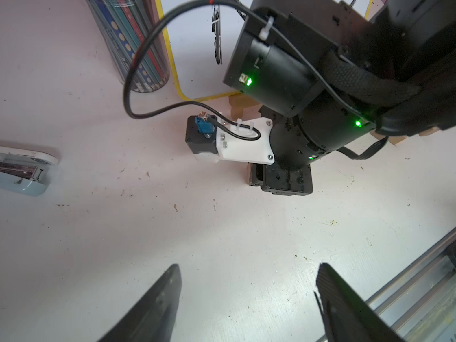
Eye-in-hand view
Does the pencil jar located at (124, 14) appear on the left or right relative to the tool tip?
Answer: left
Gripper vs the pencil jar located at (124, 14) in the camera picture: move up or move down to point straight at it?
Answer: up
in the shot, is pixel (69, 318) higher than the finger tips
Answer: no
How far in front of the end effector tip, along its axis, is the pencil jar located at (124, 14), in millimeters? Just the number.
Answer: 212
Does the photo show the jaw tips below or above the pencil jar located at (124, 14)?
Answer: below
